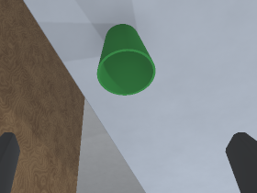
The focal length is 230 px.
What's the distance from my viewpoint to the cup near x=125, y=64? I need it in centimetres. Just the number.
36.4

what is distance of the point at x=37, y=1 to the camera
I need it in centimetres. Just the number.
31.2

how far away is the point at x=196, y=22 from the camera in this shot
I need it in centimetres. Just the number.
36.3

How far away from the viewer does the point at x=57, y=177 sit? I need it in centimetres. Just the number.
87.8

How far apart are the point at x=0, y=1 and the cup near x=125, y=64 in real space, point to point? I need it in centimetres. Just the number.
72.0

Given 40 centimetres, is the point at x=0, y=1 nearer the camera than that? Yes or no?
No.

